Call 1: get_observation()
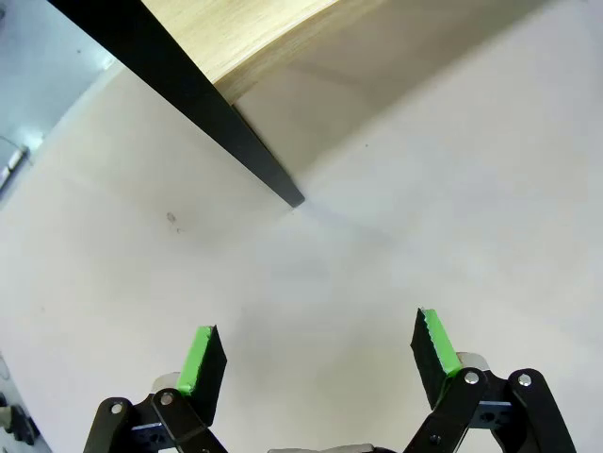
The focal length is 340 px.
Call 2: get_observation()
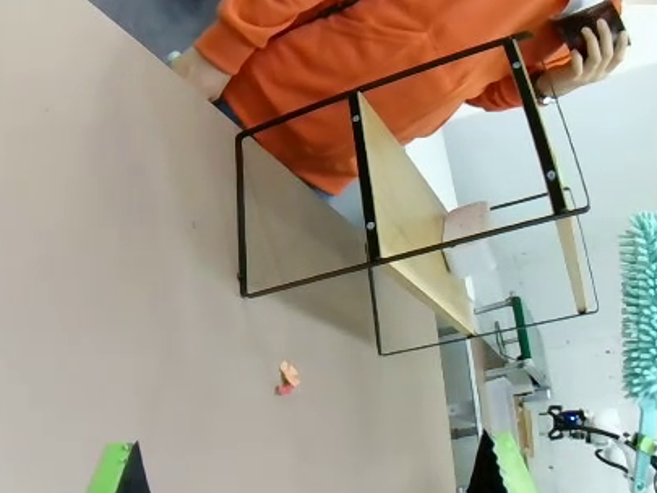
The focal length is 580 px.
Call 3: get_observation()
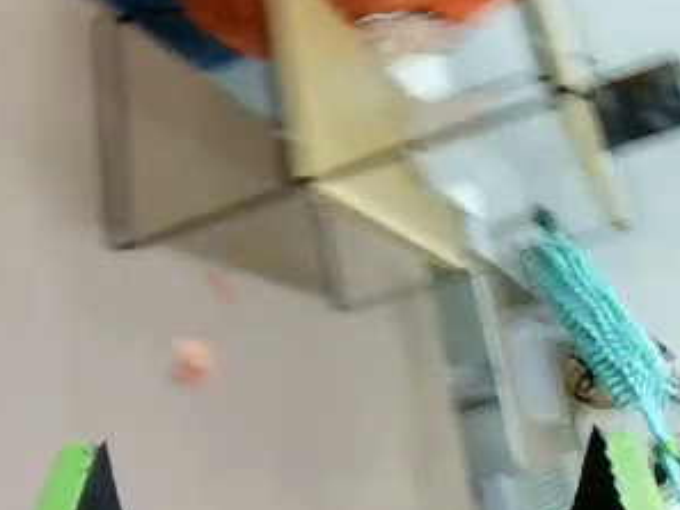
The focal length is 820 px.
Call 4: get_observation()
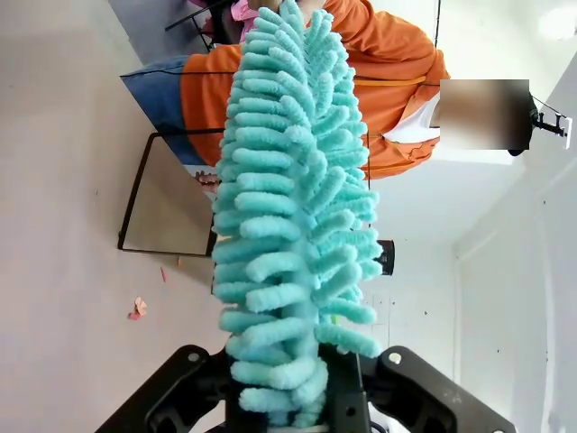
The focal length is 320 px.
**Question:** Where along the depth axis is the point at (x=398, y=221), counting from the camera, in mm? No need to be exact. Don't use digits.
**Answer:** three thousand five hundred fourteen millimetres

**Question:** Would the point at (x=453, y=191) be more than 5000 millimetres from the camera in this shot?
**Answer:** no

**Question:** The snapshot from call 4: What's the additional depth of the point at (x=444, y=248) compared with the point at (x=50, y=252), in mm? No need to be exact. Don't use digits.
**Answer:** three thousand four hundred sixteen millimetres

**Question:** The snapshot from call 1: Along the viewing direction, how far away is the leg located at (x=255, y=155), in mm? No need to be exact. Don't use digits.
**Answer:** one hundred forty-nine millimetres

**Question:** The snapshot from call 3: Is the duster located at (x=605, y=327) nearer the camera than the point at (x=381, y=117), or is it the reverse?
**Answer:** the point at (x=381, y=117)

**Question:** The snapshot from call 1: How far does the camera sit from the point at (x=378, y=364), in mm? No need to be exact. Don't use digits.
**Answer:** two hundred nineteen millimetres

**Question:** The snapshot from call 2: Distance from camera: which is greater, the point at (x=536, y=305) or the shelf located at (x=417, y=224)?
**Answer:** the point at (x=536, y=305)

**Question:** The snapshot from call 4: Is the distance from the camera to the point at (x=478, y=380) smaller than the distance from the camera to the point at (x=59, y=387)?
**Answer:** no

